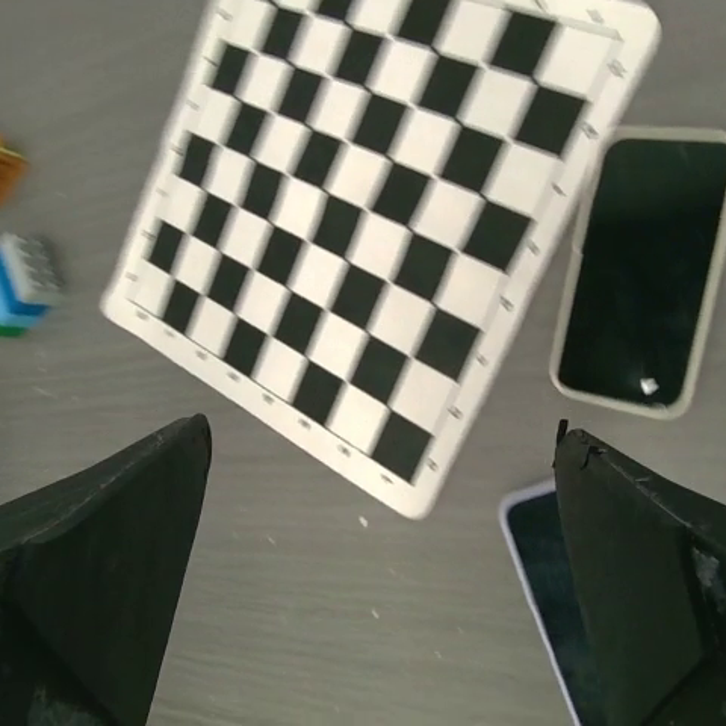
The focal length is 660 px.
Straight-line range from the fingertips to the beige phone: 10.2 inches.
